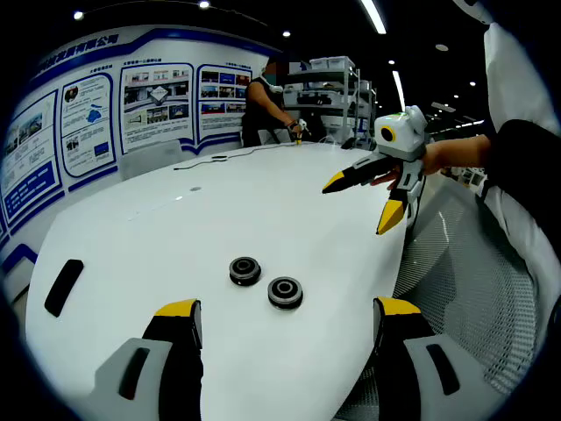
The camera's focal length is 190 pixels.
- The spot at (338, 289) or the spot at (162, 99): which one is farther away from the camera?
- The spot at (162, 99).
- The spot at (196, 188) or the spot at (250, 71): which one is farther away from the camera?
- The spot at (250, 71).
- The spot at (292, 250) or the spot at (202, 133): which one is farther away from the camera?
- The spot at (202, 133).
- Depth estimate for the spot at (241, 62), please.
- 202 cm.
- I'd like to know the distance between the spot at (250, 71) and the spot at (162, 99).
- 146 cm.
